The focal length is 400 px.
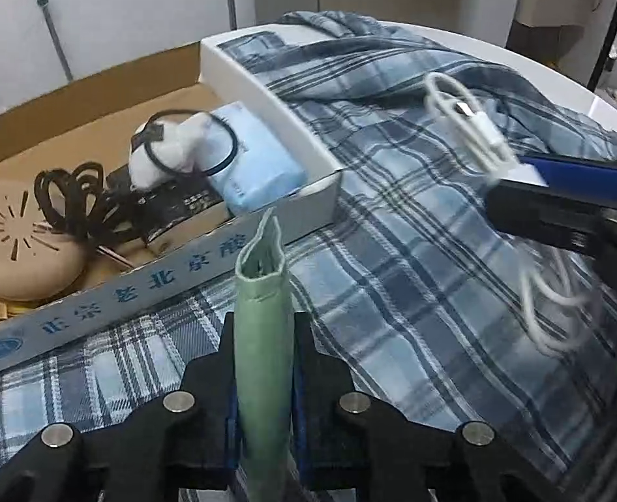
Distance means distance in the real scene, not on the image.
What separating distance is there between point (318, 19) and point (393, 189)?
0.26 meters

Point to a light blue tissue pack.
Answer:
(261, 172)

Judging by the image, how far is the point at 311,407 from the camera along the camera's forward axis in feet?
0.27

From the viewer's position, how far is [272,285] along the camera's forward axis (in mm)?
72

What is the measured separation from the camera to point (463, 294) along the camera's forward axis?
0.20 meters

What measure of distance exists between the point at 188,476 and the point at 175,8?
1.40m

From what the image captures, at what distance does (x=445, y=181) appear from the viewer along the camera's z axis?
257 millimetres

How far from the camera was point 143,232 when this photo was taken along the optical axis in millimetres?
192

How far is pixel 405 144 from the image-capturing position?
10.86 inches

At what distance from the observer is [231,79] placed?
25.9cm

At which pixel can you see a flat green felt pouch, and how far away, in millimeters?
[264, 335], 73 millimeters

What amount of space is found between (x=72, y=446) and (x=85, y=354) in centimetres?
12.7

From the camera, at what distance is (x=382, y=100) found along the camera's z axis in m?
0.30

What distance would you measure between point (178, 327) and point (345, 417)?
4.97 inches

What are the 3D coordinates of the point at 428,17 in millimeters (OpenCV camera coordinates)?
(387, -704, 1044)

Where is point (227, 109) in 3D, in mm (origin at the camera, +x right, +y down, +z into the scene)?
(-49, -86, 231)

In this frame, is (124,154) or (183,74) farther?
(183,74)

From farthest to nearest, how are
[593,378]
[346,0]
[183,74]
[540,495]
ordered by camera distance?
1. [346,0]
2. [183,74]
3. [593,378]
4. [540,495]

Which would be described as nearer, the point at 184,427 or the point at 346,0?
the point at 184,427

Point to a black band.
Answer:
(170, 152)
